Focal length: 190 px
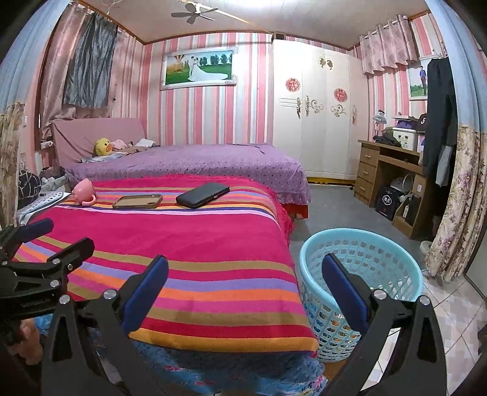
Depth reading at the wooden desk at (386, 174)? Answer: 1.65 meters
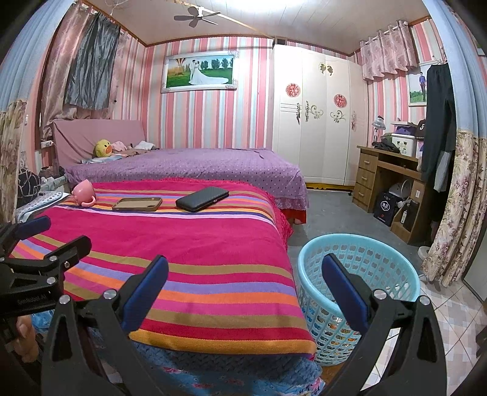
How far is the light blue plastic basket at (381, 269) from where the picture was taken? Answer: 0.32 meters
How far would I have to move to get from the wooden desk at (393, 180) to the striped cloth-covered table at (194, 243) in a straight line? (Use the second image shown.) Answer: 2.27 meters
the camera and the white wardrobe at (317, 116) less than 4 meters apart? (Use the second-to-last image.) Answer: yes
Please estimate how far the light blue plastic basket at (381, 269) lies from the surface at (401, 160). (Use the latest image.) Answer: 1.74 meters
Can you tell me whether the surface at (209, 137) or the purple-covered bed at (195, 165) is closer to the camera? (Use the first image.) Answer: the purple-covered bed at (195, 165)
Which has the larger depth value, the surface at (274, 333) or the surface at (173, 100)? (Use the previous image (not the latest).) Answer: the surface at (173, 100)
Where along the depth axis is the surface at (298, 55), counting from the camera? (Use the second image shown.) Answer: 2.04 meters
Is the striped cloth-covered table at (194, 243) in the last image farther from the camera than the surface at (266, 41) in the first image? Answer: no
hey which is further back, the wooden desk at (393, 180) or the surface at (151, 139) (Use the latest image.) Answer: the surface at (151, 139)
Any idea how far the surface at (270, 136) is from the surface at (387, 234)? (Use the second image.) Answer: 2.11 meters
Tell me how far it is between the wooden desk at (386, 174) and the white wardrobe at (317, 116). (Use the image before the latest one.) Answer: 1.25 meters
